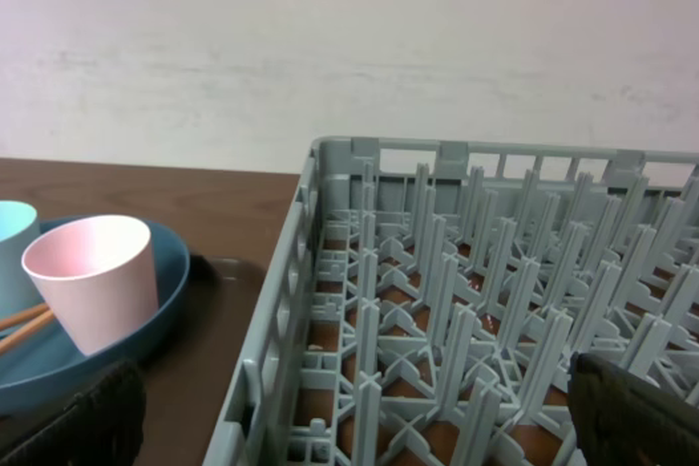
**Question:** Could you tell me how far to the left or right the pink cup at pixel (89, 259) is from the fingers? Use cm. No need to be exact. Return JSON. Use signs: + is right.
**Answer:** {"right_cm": -19}

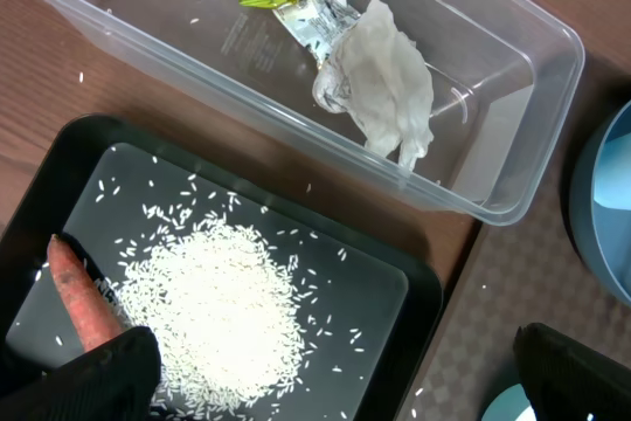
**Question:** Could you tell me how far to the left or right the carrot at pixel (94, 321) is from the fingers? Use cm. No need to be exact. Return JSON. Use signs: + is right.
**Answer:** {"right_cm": -15}

